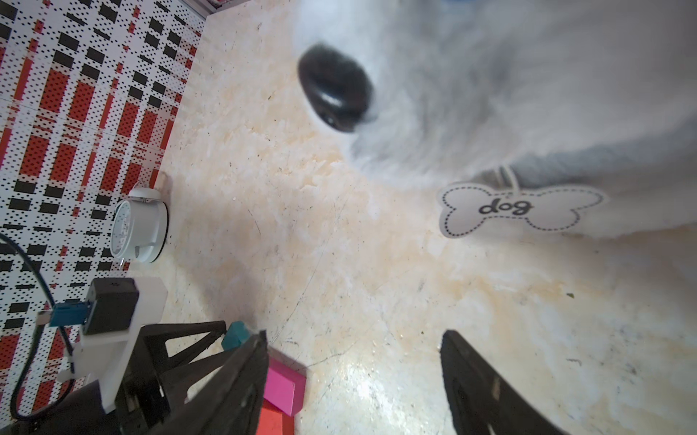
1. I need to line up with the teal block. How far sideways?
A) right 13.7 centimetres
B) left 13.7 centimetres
B
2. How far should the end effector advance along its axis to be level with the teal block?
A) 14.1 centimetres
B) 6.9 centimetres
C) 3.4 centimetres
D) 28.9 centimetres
A
